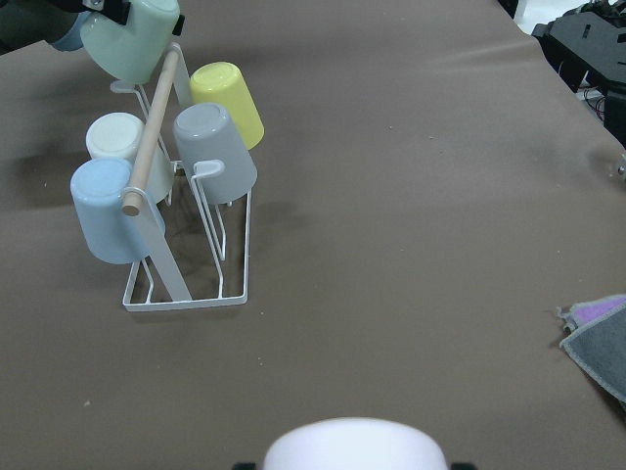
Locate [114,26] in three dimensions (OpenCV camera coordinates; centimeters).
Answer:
(-19.5, -20.3, 44.3)

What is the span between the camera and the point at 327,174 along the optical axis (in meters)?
0.61

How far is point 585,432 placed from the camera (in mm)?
392

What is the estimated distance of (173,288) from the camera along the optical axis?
18.17 inches

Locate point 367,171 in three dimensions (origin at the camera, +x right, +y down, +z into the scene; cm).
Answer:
(7.2, -8.4, 61.3)

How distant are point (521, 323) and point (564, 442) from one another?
4.49 inches

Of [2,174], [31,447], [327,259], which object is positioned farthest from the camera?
[2,174]

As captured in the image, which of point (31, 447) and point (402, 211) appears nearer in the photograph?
point (31, 447)

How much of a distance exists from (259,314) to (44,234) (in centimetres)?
30.8

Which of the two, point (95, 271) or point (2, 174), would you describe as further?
point (2, 174)

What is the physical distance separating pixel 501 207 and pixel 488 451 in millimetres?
293

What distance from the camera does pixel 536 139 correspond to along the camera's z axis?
638 millimetres

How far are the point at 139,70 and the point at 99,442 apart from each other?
1.199 ft

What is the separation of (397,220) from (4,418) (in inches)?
18.01

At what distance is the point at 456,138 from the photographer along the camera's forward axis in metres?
0.65

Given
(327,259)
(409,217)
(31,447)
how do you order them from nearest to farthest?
(31,447) < (327,259) < (409,217)

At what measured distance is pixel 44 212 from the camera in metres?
0.59

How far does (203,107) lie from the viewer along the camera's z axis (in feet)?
1.48

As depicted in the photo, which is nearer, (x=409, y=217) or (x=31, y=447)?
(x=31, y=447)

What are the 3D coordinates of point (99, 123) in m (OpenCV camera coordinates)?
(-0.209, -0.107, 0.440)

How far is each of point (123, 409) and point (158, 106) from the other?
11.37 inches

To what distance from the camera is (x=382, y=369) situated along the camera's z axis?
43.7 cm

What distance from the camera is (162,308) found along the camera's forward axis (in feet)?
1.60
